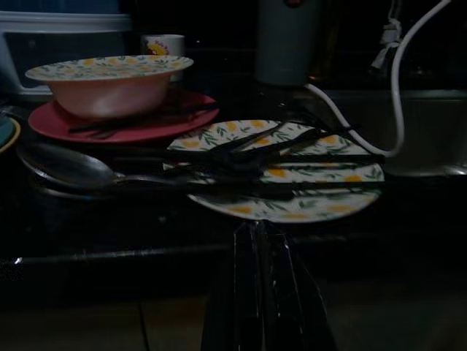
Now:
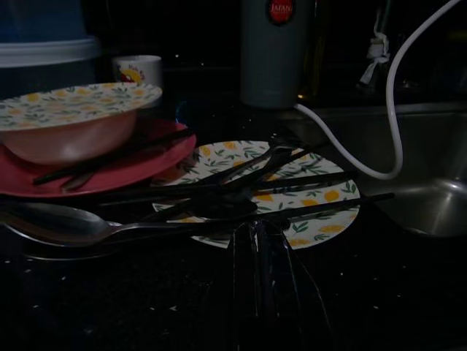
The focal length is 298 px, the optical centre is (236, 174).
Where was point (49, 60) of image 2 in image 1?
[87, 31]
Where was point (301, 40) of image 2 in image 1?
[314, 22]
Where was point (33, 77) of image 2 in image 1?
[73, 46]
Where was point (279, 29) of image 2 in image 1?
[293, 10]
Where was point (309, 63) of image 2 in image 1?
[322, 46]
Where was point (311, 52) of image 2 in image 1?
[324, 35]
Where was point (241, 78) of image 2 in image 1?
[257, 57]
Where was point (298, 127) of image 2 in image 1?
[309, 106]
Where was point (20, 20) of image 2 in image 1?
out of view
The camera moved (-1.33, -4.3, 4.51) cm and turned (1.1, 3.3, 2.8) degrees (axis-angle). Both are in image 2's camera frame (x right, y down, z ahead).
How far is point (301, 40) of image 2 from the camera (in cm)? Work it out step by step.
In image 1: (314, 22)
Lens distortion: small
Without the rotation = (314, 22) rotated by (-1.1, -3.3, -2.8) degrees = (288, 28)
Parallax in x = 288 - 301 = -13 px
Pixels from centre = 288 - 236 = 52 px
Depth = (focal length · move right - pixels from centre · move ahead) / parallax = (298 · (-1.33) - 52 · 4.51) / (-13) = (-396.34 - 234.52) / (-13) = -630.86 / (-13) = 48.5 cm
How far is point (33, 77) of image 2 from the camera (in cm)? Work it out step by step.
In image 1: (73, 46)
Lens distortion: small
Without the rotation = (73, 46) rotated by (-1.1, -3.3, -2.8) degrees = (45, 57)
Parallax in y = 57 - 77 = -20 px
Pixels from centre = 57 - 174 = -117 px
Depth = (focal length · move down - pixels from centre · move ahead) / parallax = (298 · (-4.3) - (-117) · 4.51) / (-20) = (-1281.4 - (-527.67)) / (-20) = -753.73 / (-20) = 37.7 cm
